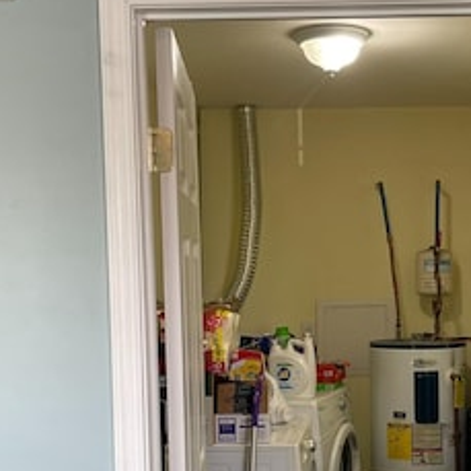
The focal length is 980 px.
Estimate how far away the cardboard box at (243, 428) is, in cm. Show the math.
Edge pixels: (213, 428), (273, 428)
True size: about 21.4 cm
Size in the image = 273 - 213 = 60 px
Depth = focal length * true size / size in the image = 980 * 21.4 / 60 = 349.5 cm
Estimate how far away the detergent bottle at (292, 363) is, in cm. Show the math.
Edge pixels: (292, 335), (292, 400)
True size: about 25.8 cm
Size in the image = 400 - 335 = 65 px
Depth = focal length * true size / size in the image = 980 * 25.8 / 65 = 389.0 cm
